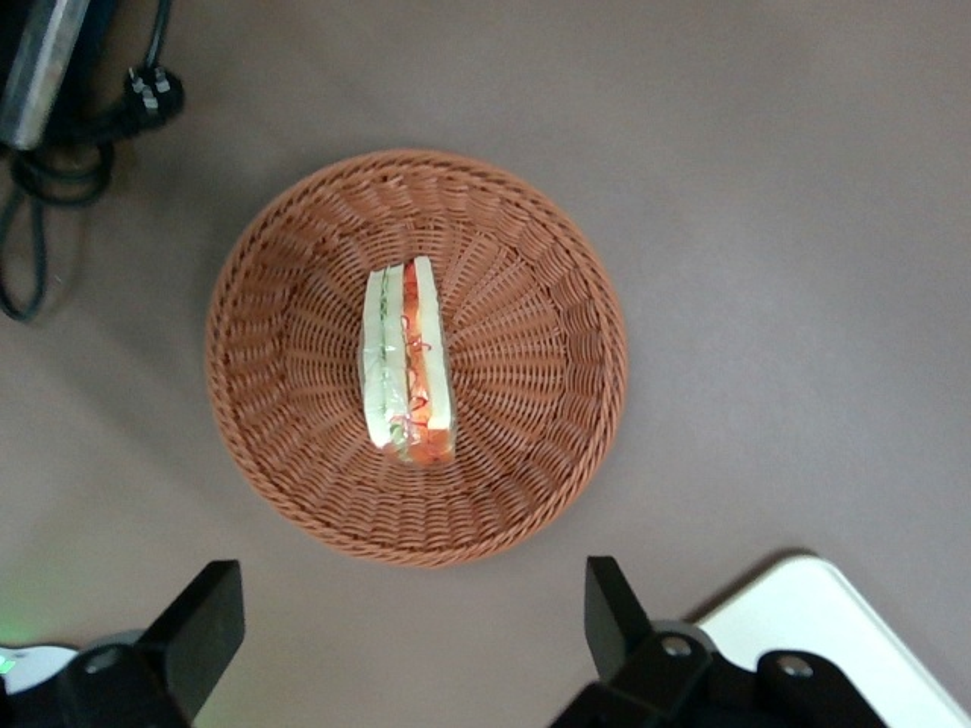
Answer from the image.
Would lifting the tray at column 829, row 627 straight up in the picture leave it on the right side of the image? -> Yes
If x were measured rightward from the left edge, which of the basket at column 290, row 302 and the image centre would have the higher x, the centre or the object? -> The centre
